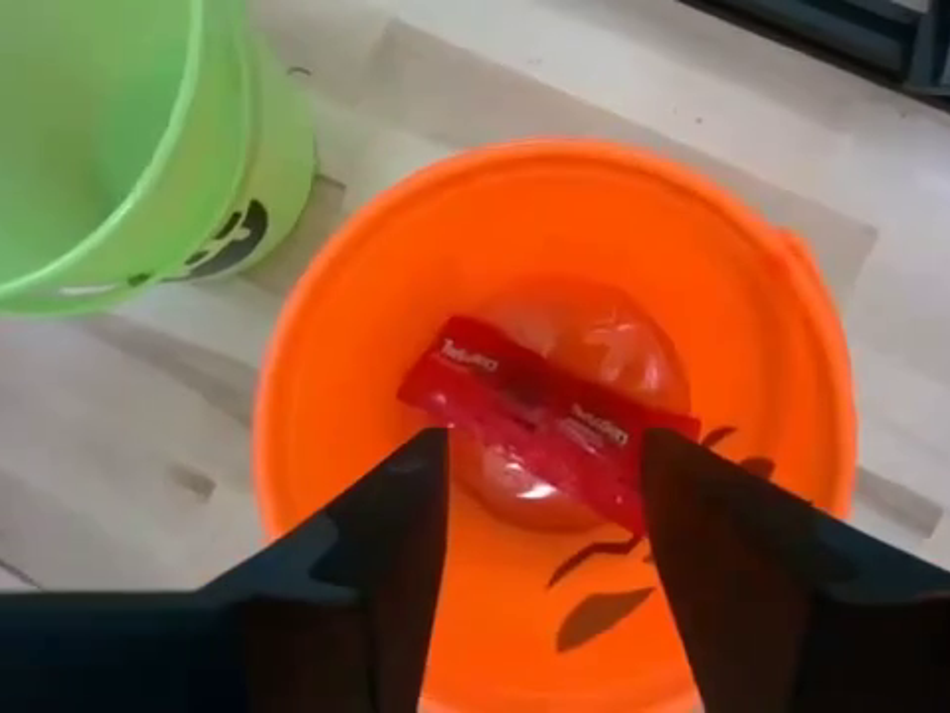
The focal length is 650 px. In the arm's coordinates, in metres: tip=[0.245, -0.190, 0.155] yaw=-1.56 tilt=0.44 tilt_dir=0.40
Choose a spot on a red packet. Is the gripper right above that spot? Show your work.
Red packet: at (567, 426)
Spot straight below the gripper: (590, 420)
Offset right in the image ≈ -0.009 m
Offset up in the image ≈ -0.002 m
Image right, in the arm's axes = (cos(yaw), sin(yaw)) = (cos(-1.56), sin(-1.56)) = (0.011, -1.000)
Image up, in the arm's axes = (-sin(yaw), cos(yaw)) = (1.000, 0.011)
Move = offset right · image right + offset up · image up = -0.009 · (0.011, -1.000) + (-0.002) · (1.000, 0.011) = (-0.002, 0.009) m
Target = tip + move = (0.245, -0.190) + (-0.002, 0.009) = (0.243, -0.181) m
Distance to move = √((-0.002)² + 0.009²) = 0.009 m
Lined up (within 0.02 m)? 0.009 < 0.02, so yes
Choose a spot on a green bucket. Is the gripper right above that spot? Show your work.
Green bucket: at (92, 137)
Spot straight below the gripper: (590, 420)
Offset right in the image ≈ -0.222 m
Offset up in the image ≈ 0.124 m
Image right, in the arm's axes = (cos(yaw), sin(yaw)) = (cos(-1.56), sin(-1.56)) = (0.011, -1.000)
Image up, in the arm's axes = (-sin(yaw), cos(yaw)) = (1.000, 0.011)
Move = offset right · image right + offset up · image up = -0.222 · (0.011, -1.000) + 0.124 · (1.000, 0.011) = (0.122, 0.223) m
Target = tip + move = (0.245, -0.190) + (0.122, 0.223) = (0.367, 0.033) m
Distance to move = √(0.122² + 0.223²) = 0.254 m
Lined up (within 0.02 m)? 0.254 ≥ 0.02, so no
